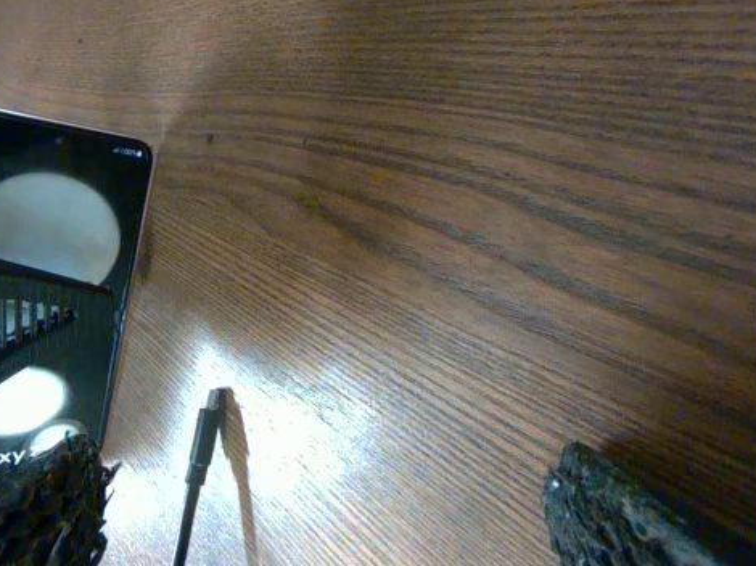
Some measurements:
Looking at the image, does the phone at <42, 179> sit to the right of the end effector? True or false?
False.
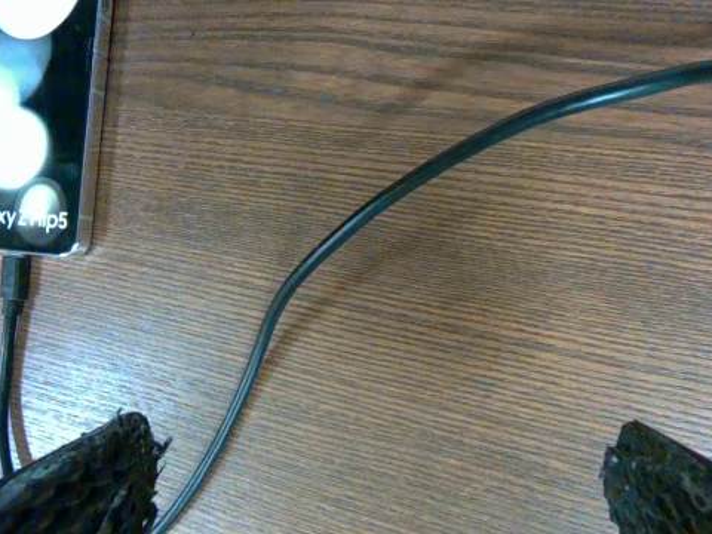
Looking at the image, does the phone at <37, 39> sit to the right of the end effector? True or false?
False.
